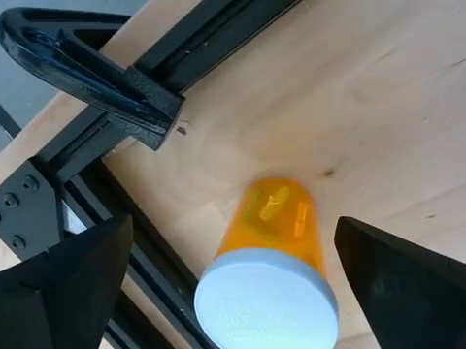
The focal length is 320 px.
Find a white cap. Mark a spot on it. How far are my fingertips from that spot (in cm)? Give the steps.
Where the fingertips would meet: pixel (235, 232), depth ≈ 11.0 cm
White cap: pixel (265, 299), depth ≈ 9.5 cm
Ahead = object depth - fingertip depth = 9.5 - 11.0 = -1.5 cm
Right of the fingertips ≈ 0.8 cm
Down from the fingertips ≈ 1.8 cm
Distance = sqrt(ahead^2 + right^2 + down^2) = sqrt((-1.5)^2 + 0.8^2 + 1.8^2) = 2.5 cm
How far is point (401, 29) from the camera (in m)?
0.11
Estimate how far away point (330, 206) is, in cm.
14.8
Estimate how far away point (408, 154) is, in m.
0.13
